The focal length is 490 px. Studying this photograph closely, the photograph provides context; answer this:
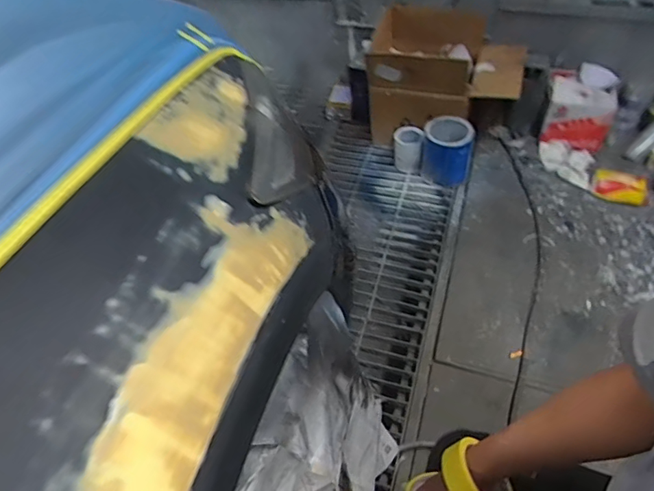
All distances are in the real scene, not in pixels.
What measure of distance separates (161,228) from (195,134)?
170mm

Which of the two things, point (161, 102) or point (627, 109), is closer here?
point (161, 102)

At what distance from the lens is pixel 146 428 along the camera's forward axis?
1.355 feet

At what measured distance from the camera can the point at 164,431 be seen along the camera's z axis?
1.381 feet

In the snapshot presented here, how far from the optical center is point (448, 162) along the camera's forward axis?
155.7cm

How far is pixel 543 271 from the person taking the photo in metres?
1.428

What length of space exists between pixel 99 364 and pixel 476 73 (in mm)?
1411

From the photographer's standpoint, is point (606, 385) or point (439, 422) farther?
point (439, 422)

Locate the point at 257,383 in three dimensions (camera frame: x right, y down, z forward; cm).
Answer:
(-7.8, 15.5, 55.1)

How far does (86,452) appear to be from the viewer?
38.1cm

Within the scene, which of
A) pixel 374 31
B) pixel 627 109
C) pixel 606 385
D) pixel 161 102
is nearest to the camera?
pixel 606 385

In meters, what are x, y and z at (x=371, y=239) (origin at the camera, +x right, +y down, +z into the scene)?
(0.145, -0.019, 1.608)

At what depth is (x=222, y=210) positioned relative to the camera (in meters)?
0.574

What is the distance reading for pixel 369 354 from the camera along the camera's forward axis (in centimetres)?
137.3

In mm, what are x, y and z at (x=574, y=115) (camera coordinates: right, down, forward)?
(732, -384, 1446)

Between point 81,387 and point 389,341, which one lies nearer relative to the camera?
point 81,387

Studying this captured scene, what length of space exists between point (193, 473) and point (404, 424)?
92.4cm

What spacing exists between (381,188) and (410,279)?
0.375 m

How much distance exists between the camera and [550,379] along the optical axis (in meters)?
1.253

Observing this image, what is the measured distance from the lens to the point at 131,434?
40.5cm

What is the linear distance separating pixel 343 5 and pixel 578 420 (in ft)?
4.925

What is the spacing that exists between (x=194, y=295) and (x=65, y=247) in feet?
0.408

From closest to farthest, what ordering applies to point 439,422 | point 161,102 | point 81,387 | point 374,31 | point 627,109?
point 81,387, point 161,102, point 439,422, point 627,109, point 374,31
